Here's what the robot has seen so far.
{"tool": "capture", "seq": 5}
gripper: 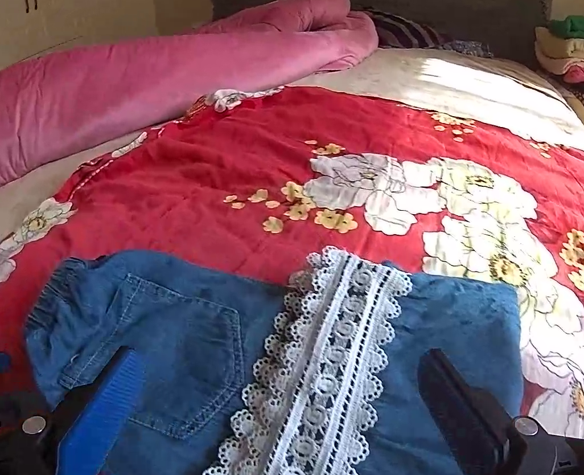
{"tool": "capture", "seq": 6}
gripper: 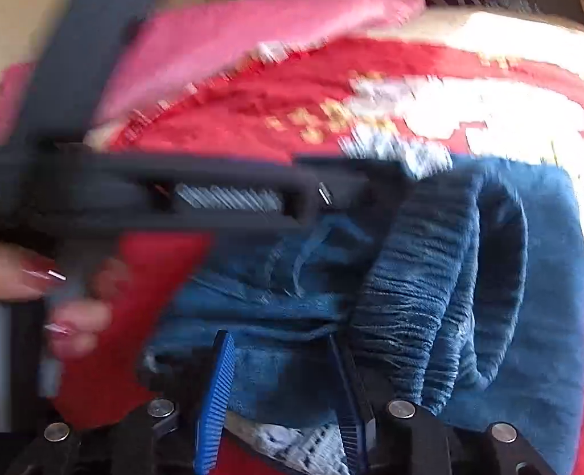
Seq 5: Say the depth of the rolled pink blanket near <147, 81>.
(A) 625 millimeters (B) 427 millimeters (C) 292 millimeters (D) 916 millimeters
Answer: A
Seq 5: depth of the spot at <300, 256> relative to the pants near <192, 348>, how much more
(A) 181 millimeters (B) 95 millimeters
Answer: B
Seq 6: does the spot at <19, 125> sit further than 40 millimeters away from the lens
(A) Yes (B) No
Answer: A
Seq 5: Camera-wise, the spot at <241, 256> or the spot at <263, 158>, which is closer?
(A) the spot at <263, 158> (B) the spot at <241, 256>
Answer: B
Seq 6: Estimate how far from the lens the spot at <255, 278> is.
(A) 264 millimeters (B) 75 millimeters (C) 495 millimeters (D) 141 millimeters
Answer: D
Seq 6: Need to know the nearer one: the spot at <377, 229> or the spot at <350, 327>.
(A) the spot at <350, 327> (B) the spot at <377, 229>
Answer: A
